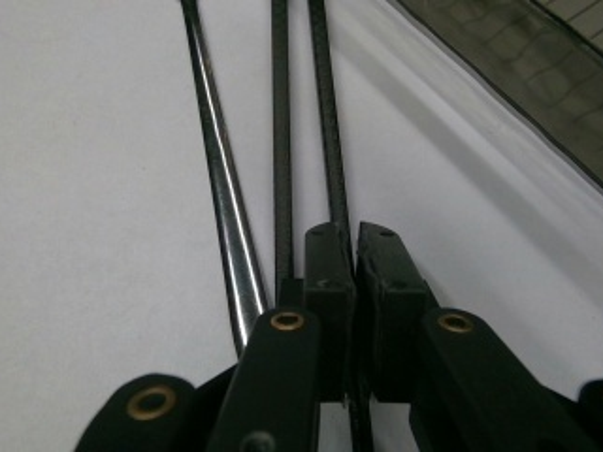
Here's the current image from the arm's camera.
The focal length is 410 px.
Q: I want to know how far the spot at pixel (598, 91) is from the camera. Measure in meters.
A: 0.107m
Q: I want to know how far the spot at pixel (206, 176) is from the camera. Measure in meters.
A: 0.122m
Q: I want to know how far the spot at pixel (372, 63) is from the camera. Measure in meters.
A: 0.140m
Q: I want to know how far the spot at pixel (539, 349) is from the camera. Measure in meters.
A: 0.101m
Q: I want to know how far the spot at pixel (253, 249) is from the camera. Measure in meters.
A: 0.099m
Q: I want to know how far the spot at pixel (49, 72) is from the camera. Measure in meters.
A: 0.137m
